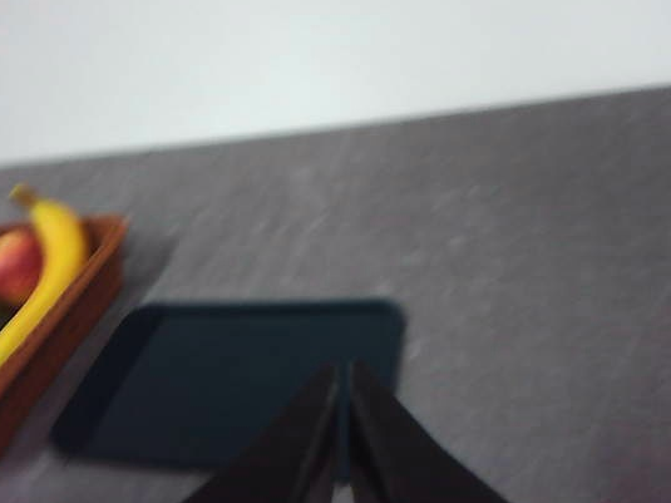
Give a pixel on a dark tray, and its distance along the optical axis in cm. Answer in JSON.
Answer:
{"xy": [242, 378], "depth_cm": 45.3}

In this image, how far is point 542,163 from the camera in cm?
59.4

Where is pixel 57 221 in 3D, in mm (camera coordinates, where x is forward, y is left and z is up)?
(570, 278, 30)

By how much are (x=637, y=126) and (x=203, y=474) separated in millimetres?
551

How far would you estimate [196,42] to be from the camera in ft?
2.42

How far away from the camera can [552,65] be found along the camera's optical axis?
2.188 feet

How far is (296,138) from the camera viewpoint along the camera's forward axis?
2.552 feet

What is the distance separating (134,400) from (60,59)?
0.56m

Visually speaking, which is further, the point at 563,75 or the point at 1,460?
the point at 563,75

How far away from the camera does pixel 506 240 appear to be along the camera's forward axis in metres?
0.51

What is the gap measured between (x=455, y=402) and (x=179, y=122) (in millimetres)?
603

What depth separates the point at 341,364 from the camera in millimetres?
440

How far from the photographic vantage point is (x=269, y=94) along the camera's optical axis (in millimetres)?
765

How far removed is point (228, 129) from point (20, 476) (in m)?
0.52

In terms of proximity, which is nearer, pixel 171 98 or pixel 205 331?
pixel 205 331

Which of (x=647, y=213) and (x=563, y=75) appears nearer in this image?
(x=647, y=213)

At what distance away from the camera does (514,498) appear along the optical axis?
335 mm

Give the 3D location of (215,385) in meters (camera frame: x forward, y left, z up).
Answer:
(0.454, 0.096, -0.107)
